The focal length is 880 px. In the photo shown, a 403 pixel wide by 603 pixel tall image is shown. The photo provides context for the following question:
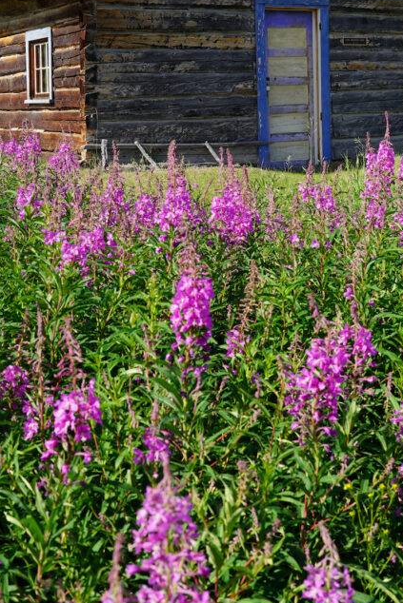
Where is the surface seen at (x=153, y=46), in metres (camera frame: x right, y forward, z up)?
(-0.79, 14.48, 4.24)

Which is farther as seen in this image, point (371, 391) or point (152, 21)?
point (152, 21)

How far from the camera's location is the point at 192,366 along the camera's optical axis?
11.8 ft

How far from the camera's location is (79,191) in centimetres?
680

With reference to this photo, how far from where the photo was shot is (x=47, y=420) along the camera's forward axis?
10.7 ft

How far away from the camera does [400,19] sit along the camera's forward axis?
1661 cm

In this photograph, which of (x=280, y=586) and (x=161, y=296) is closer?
(x=280, y=586)

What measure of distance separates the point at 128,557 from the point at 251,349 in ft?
3.22

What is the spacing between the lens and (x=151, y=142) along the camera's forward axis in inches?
576

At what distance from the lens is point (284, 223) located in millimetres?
6183

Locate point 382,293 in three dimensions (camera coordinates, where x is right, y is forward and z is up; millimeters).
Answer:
(1016, 4928, 45)

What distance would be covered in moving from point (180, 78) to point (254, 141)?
173 centimetres

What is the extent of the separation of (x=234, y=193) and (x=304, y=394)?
3.10 meters

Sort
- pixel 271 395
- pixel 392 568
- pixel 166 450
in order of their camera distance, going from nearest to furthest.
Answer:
pixel 166 450 < pixel 392 568 < pixel 271 395

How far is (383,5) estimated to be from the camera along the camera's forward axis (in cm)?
1641

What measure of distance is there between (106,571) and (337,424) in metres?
0.98

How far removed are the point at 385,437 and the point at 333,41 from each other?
44.6ft

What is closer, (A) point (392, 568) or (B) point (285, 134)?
(A) point (392, 568)

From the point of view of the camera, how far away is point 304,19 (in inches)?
621

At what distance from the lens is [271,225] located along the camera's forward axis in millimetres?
5771

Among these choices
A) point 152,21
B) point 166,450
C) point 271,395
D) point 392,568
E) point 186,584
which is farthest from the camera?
point 152,21

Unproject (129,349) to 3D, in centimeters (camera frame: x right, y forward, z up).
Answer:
(-37, 449, -24)

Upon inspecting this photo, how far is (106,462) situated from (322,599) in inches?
53.8
